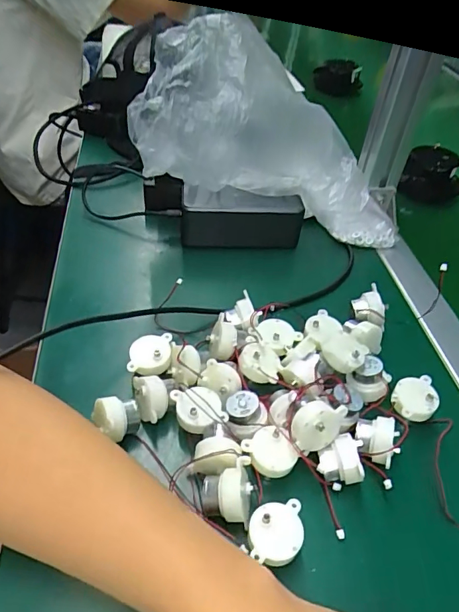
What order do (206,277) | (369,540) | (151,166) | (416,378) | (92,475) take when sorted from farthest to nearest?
1. (206,277)
2. (151,166)
3. (416,378)
4. (369,540)
5. (92,475)

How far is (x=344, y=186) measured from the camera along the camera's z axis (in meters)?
0.477

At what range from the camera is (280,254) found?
0.508 meters

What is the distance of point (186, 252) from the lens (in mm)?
500

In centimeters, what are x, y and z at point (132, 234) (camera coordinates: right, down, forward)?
(-11.1, -8.2, 52.5)

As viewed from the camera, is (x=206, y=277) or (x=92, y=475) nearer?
(x=92, y=475)

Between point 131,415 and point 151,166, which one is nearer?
point 131,415

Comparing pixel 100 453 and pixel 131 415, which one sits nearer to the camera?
pixel 100 453

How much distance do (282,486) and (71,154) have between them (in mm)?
821

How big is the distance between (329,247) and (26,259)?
1.149 meters

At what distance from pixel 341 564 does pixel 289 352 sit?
0.149 meters

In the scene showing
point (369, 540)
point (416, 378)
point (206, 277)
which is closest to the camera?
point (369, 540)

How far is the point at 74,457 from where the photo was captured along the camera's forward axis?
267 millimetres

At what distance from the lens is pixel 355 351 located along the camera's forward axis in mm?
343

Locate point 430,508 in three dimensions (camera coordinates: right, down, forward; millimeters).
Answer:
(135, 136, 306)

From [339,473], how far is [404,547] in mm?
58

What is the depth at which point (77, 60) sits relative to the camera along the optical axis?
819 millimetres

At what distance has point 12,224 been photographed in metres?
1.297

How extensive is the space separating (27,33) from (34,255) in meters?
0.713

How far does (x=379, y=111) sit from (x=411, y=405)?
0.342m

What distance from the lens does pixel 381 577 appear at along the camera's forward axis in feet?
0.921

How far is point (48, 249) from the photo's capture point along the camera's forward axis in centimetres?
129.2

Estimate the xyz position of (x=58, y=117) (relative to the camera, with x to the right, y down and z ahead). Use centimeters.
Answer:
(-27.4, -30.1, 72.7)
